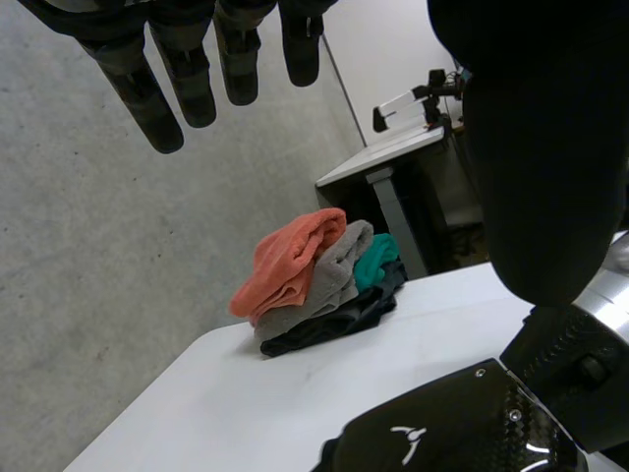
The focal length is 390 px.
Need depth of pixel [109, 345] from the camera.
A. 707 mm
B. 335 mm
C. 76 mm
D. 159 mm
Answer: A
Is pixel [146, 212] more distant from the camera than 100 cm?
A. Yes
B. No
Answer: B
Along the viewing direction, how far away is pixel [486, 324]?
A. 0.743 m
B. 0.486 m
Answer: B
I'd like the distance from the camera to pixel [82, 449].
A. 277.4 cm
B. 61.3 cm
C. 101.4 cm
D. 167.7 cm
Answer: B
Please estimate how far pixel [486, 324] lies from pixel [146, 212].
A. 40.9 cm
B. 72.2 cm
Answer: B
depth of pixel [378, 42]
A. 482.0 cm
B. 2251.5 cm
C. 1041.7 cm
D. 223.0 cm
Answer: D
